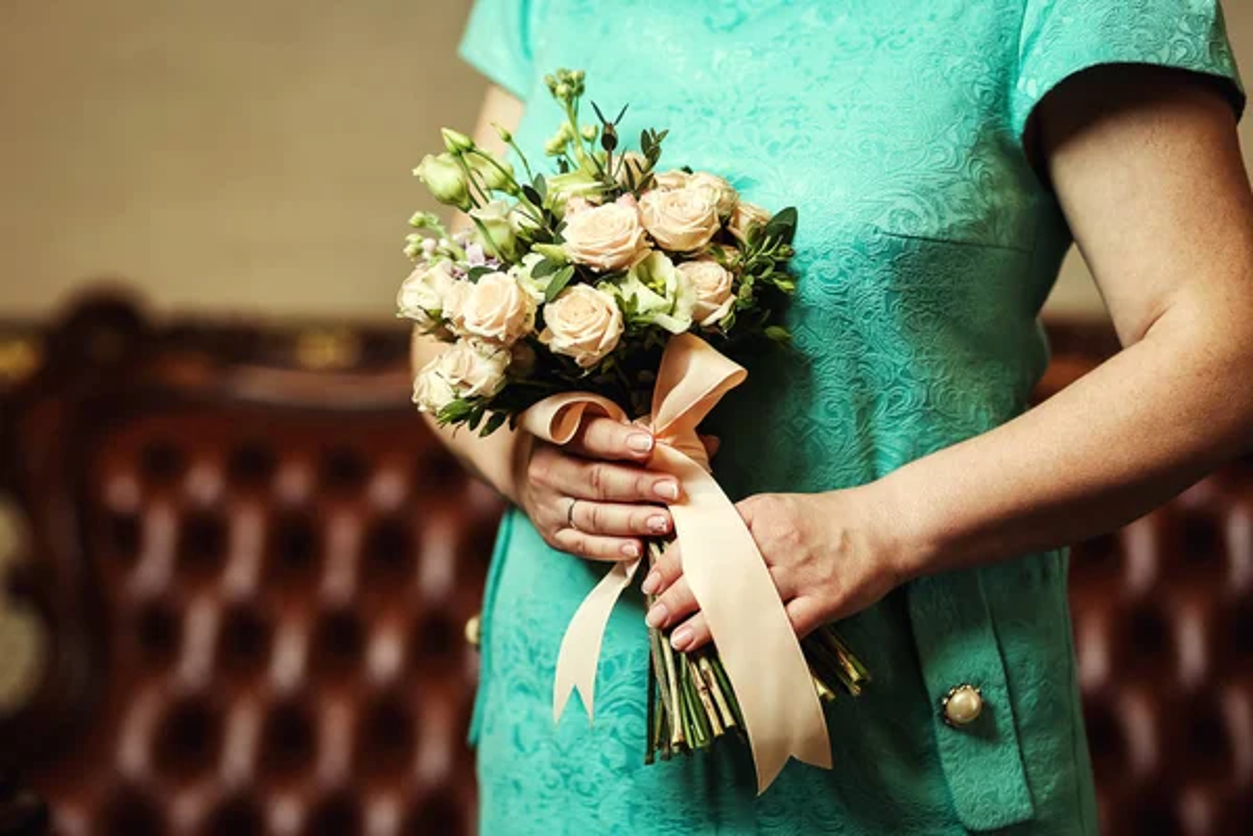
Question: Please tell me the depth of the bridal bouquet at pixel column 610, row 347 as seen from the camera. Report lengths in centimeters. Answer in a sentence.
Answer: The distance between the lens and the bridal bouquet at pixel column 610, row 347 is 102.2 centimeters.

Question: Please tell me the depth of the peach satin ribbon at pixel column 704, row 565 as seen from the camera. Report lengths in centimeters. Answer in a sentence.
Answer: The distance between the lens and the peach satin ribbon at pixel column 704, row 565 is 105.1 centimeters.

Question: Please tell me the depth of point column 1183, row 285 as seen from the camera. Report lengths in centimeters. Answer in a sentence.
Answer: The distance between the lens and point column 1183, row 285 is 104.3 centimeters.

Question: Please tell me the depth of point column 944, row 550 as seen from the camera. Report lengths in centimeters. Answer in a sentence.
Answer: The distance between the lens and point column 944, row 550 is 106.1 centimeters.

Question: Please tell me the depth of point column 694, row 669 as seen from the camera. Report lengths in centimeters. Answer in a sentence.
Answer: The distance between the lens and point column 694, row 669 is 107.2 centimeters.

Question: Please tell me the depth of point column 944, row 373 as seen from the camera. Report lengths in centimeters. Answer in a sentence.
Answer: The distance between the lens and point column 944, row 373 is 110.8 centimeters.

